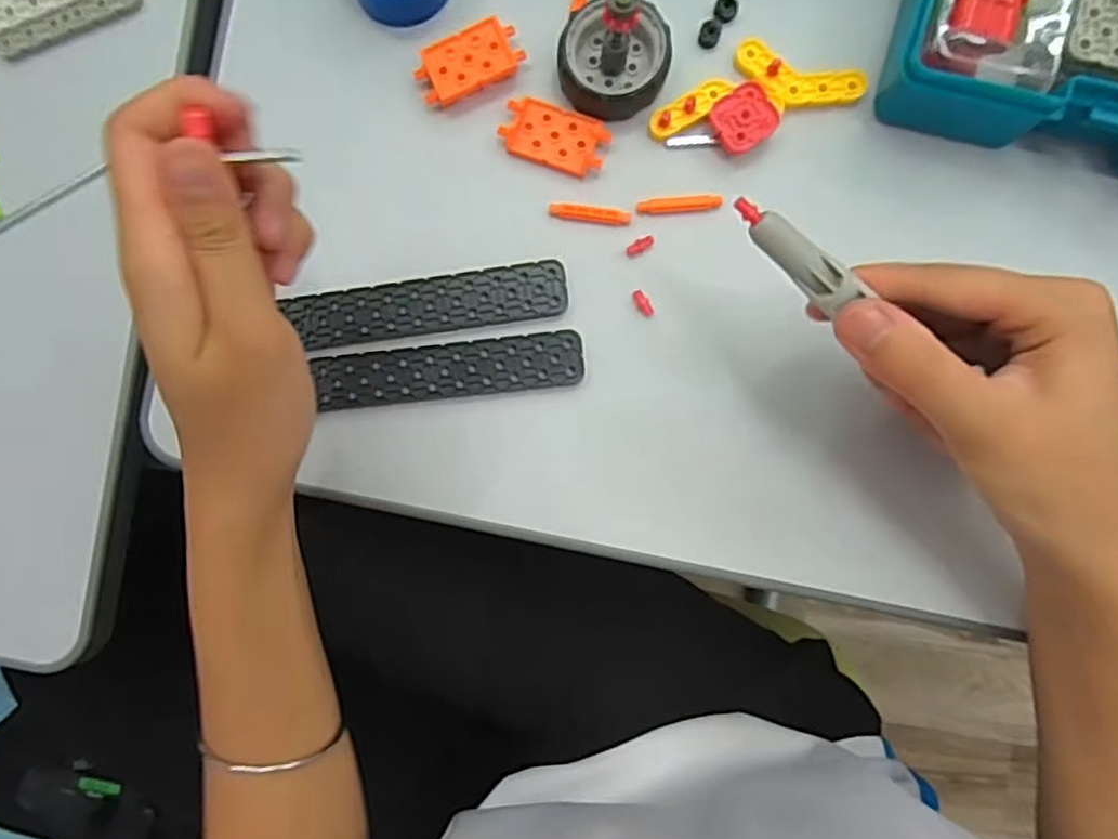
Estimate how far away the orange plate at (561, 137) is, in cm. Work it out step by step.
Endpoints: (500, 125), (602, 162)
True size ~ 5.0 cm
Size in pixels = sqrt((602 - 500)**2 + (162 - 125)**2) = 109 px
Focal length ~ 720 px
Depth = focal length * true size / size in pixels = 720 * 5.0 / 109 = 33.0 cm
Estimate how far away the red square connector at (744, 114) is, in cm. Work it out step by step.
Endpoints: (715, 141), (770, 98)
True size ~ 3.1 cm
Size in pixels = sqrt((770 - 715)**2 + (141 - 98)**2) = 70 px
Depth = focal length * true size / size in pixels = 720 * 3.1 / 70 = 31.9 cm
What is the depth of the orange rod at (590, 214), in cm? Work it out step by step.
Endpoints: (547, 208), (631, 219)
True size ~ 3.9 cm
Size in pixels = sqrt((631 - 547)**2 + (219 - 208)**2) = 85 px
Depth = focal length * true size / size in pixels = 720 * 3.9 / 85 = 33.0 cm
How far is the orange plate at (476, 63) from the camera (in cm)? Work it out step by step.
Endpoints: (415, 80), (516, 32)
True size ~ 5.1 cm
Size in pixels = sqrt((516 - 415)**2 + (80 - 32)**2) = 112 px
Depth = focal length * true size / size in pixels = 720 * 5.1 / 112 = 32.8 cm
